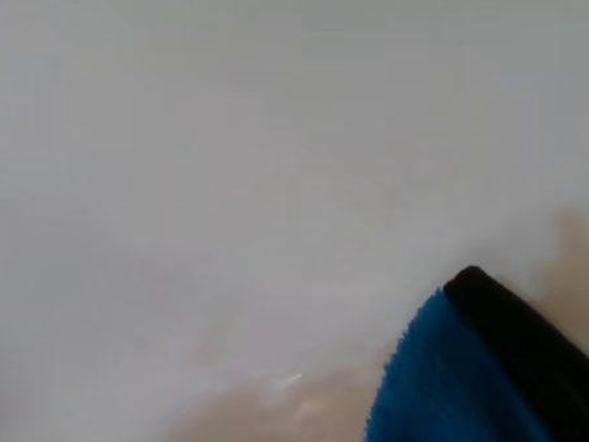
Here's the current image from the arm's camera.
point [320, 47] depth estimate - 22.3 centimeters
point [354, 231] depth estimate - 20.4 centimeters
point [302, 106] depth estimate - 21.9 centimeters
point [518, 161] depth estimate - 19.4 centimeters
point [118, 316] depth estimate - 22.1 centimeters
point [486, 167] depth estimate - 19.7 centimeters
